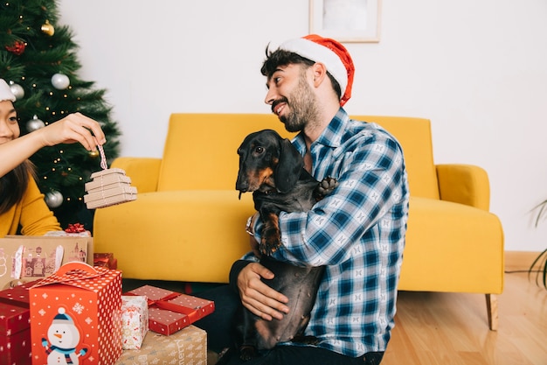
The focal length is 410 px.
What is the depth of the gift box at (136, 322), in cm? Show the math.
Edge pixels: (134, 295), (135, 349)
Physical size ≈ 13.1 cm
Apparent size = √((135 − 134)² + (349 − 295)²) = 54 px
Depth = focal length × physical size ÷ apparent size = 410 × 13.1 ÷ 54 = 99.5 cm
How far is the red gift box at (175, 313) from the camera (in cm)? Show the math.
Edge pixels: (124, 294), (208, 315)
Physical size ≈ 25.0 cm
Apparent size = √((208 − 124)² + (315 − 294)²) = 87 px
Depth = focal length × physical size ÷ apparent size = 410 × 25.0 ÷ 87 = 117.8 cm
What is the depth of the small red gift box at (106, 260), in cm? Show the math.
Edge pixels: (93, 261), (117, 261)
Physical size ≈ 9.1 cm
Apparent size = 117 − 93 = 24 px
Depth = focal length × physical size ÷ apparent size = 410 × 9.1 ÷ 24 = 155.5 cm
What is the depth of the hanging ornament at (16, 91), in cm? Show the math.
Edge pixels: (11, 81), (20, 99)
Physical size ≈ 11.1 cm
Apparent size = √((20 − 11)² + (99 − 81)²) = 20 px
Depth = focal length × physical size ÷ apparent size = 410 × 11.1 ÷ 20 = 227.6 cm
